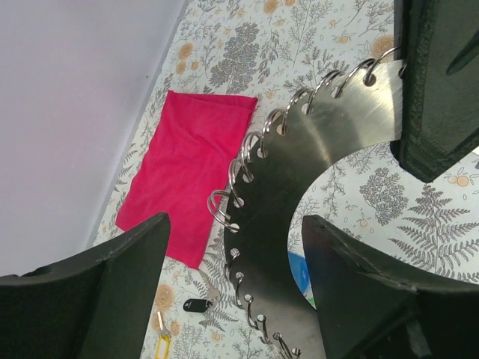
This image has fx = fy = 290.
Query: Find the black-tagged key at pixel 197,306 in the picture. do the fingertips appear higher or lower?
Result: higher
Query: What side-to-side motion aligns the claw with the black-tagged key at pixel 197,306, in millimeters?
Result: left: 66 mm
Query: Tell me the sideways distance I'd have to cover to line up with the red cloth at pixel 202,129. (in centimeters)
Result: left: 7 cm
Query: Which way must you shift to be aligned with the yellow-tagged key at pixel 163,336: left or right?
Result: left
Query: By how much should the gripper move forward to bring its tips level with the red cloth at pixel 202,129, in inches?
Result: 13 in
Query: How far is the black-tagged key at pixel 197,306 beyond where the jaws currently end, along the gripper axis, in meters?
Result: 0.06 m
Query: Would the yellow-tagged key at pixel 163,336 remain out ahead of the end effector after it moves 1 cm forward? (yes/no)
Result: yes
